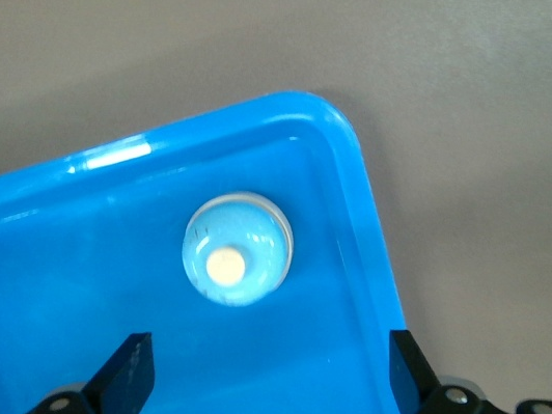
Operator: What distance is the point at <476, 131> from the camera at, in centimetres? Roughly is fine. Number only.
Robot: 22
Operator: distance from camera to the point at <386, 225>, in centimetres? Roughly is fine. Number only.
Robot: 24
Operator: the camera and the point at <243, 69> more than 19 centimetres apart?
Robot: yes
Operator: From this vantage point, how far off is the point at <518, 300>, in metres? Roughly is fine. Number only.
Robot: 0.24
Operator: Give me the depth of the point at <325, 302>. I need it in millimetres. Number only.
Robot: 250
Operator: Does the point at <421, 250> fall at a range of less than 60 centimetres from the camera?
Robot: yes
